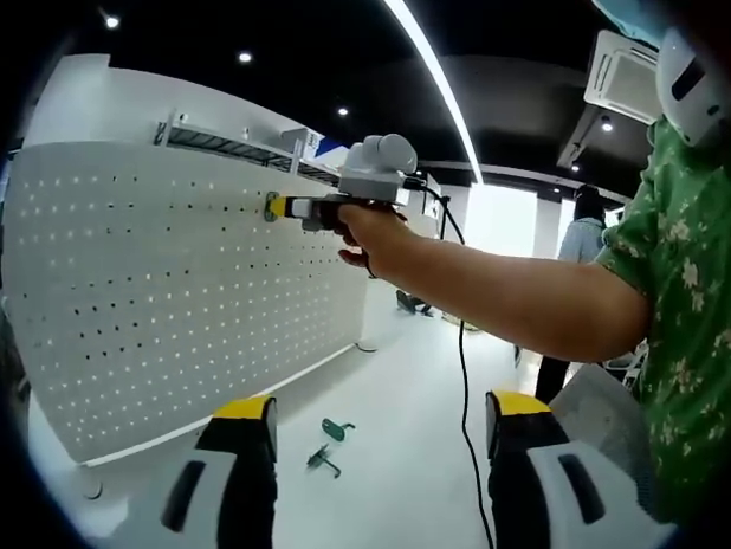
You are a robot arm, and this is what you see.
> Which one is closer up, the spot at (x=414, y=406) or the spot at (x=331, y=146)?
the spot at (x=414, y=406)
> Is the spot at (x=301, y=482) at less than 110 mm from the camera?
no
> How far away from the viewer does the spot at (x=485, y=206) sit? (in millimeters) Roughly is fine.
5222 mm
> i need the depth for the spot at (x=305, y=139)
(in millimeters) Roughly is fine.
2609 mm
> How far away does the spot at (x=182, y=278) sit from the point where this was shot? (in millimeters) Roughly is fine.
239 mm
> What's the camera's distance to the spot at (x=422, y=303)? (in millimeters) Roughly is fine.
1044 mm
